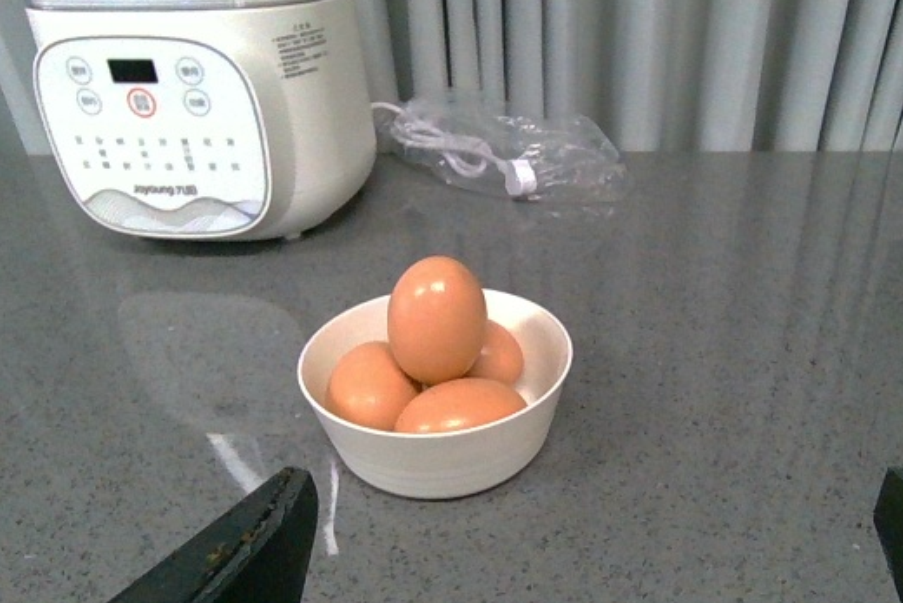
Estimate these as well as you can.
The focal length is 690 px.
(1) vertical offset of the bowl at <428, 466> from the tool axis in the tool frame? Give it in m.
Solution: down: 0.109
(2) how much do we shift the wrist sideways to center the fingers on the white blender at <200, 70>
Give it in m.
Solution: left: 0.211
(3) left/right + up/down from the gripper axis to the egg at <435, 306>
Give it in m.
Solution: left: 0.046, down: 0.062
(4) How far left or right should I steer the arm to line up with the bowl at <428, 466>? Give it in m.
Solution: left: 0.047
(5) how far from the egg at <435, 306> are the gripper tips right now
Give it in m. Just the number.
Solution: 0.189
